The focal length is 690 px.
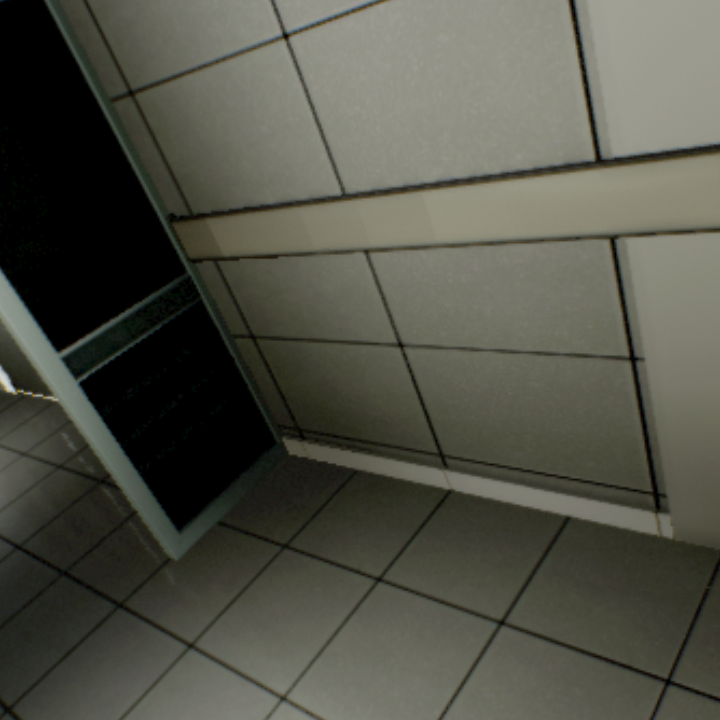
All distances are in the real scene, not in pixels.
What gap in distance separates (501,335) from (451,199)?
44 centimetres

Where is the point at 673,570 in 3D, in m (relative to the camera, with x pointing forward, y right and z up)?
(1.93, 0.93, -0.62)

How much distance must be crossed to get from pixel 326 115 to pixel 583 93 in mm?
764

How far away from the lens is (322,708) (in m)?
1.97

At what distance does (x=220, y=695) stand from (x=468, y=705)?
0.83m

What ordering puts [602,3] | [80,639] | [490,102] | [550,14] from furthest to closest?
[80,639] → [490,102] → [550,14] → [602,3]

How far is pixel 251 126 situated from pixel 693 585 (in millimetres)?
1903

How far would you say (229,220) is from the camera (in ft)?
8.19

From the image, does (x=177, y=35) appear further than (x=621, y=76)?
Yes

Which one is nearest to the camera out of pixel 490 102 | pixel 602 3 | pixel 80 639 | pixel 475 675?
pixel 602 3

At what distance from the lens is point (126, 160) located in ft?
8.83

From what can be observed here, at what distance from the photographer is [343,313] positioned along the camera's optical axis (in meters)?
2.46

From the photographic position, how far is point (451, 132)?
70.1 inches

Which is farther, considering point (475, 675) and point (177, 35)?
point (177, 35)

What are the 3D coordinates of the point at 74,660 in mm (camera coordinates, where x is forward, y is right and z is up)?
(2560, -1058, -1130)

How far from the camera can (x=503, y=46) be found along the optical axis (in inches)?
62.1

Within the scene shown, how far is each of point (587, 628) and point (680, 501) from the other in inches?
18.0

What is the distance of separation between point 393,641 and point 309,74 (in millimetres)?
1675

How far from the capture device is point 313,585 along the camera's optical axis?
2.44 metres

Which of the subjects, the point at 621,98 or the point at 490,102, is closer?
the point at 621,98

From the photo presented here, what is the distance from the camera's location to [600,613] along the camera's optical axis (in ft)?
6.23

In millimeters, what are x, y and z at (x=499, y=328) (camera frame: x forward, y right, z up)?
(2039, 419, 86)

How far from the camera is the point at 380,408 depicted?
2647 mm
